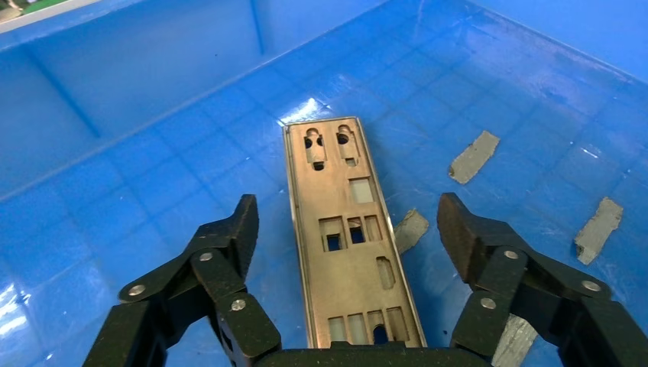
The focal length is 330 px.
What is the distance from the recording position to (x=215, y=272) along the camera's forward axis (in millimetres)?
104

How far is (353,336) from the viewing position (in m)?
0.163

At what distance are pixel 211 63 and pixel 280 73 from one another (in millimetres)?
60

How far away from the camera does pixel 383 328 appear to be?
0.550 ft

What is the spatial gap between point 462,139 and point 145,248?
23.1 cm

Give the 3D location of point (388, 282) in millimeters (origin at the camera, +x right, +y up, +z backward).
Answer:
(35, -51, -180)

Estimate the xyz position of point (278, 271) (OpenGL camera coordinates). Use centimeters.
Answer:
(-2.7, -4.9, -19.4)

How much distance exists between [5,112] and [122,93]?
6.3cm

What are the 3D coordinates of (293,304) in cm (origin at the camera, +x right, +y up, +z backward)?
(-1.7, -6.5, -18.4)

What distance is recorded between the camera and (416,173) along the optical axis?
22.7cm

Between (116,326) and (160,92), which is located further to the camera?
(160,92)

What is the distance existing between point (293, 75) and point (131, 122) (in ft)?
0.441

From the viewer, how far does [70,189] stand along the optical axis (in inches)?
8.96

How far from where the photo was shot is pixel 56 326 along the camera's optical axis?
177 mm

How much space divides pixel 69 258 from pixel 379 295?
18.4 cm

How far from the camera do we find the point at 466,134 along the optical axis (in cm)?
25.2

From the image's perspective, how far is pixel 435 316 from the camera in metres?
0.182

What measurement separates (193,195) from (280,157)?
0.215ft

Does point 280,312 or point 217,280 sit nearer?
point 217,280

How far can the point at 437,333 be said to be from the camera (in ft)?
0.580

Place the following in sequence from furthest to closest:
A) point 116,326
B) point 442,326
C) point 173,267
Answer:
point 442,326
point 173,267
point 116,326

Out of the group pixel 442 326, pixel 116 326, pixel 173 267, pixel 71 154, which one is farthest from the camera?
pixel 71 154

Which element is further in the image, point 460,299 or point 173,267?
point 460,299
